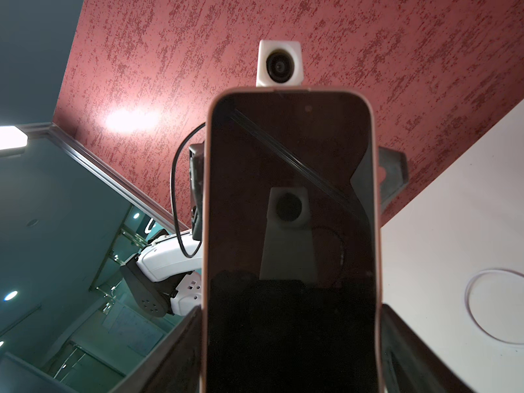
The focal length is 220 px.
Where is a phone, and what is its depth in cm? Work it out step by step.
Position in the image: (292, 265)
Edge pixels: (203, 240), (379, 239)
Size in pixels = √((379 - 203)² + (240 - 239)²) = 176 px
True size ≈ 7.3 cm
Depth = focal length × true size / size in pixels = 220 × 7.3 / 176 = 9.1 cm
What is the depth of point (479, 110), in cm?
51.8
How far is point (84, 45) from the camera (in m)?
0.592
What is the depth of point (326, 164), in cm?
9.4
